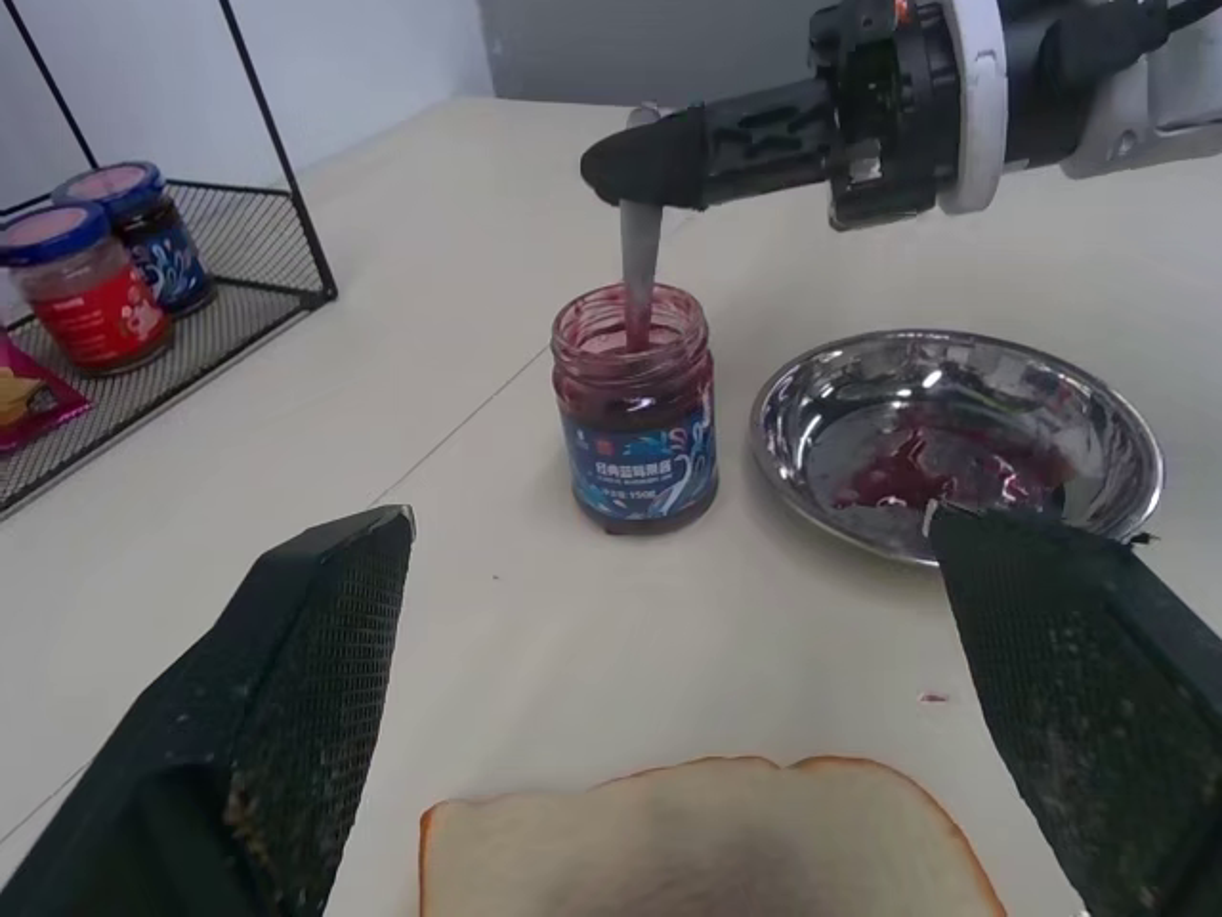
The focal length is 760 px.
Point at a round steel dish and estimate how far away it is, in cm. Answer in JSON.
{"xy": [957, 442], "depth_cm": 29.4}
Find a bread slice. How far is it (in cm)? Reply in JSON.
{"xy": [713, 839], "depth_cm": 18.7}
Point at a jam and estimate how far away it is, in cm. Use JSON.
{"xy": [634, 323], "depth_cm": 25.4}
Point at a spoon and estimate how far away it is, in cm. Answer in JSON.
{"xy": [638, 256], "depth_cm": 24.3}
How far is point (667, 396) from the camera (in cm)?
24.2
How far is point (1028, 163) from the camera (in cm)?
20.5
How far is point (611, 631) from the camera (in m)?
0.250
